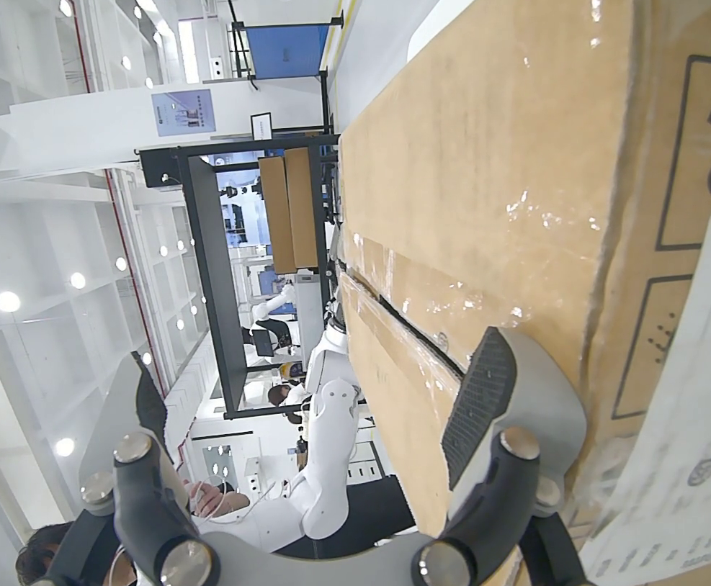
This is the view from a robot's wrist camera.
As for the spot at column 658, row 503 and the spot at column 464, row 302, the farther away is the spot at column 464, row 302.
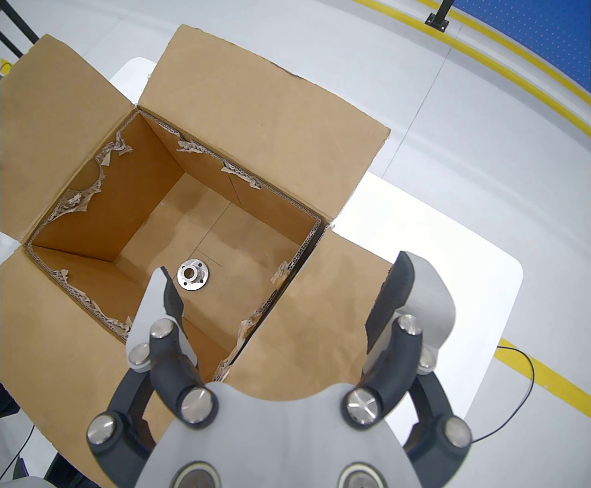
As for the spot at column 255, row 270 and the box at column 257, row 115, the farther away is the spot at column 255, row 270.
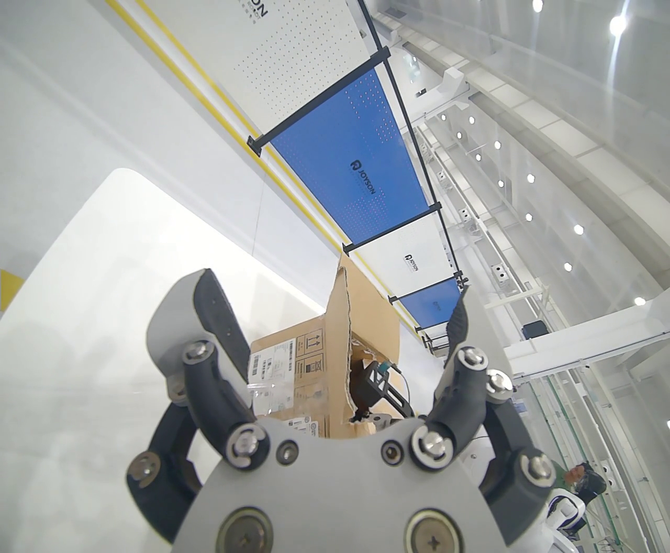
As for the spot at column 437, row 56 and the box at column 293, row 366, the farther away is the spot at column 437, row 56.
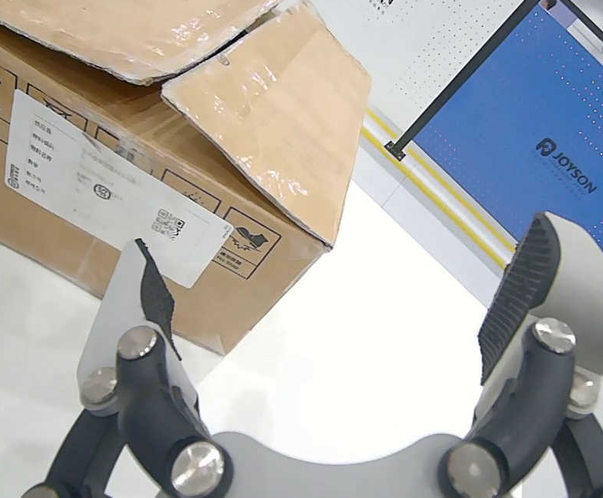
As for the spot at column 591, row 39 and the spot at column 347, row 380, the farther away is the spot at column 591, row 39.
